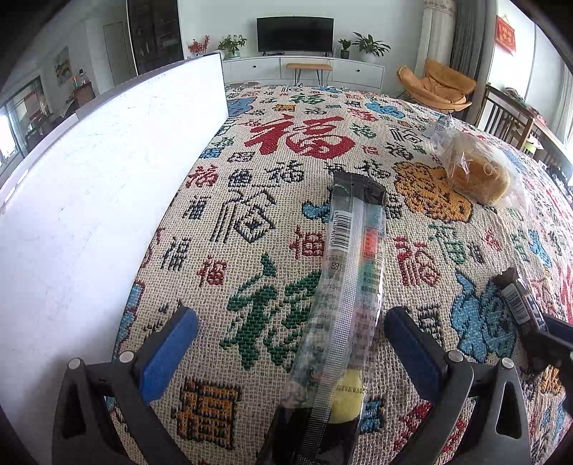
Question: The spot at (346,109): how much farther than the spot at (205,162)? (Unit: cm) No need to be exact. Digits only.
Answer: 8

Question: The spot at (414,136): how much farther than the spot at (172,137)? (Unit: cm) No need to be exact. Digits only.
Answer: 10

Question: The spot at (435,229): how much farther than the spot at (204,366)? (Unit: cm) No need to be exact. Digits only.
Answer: 5

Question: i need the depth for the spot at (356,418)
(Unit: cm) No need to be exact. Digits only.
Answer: 7

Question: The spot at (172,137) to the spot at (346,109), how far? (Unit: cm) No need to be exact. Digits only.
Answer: 25

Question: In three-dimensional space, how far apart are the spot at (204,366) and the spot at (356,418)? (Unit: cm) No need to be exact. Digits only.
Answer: 8

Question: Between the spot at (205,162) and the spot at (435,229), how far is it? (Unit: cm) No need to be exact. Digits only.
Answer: 22

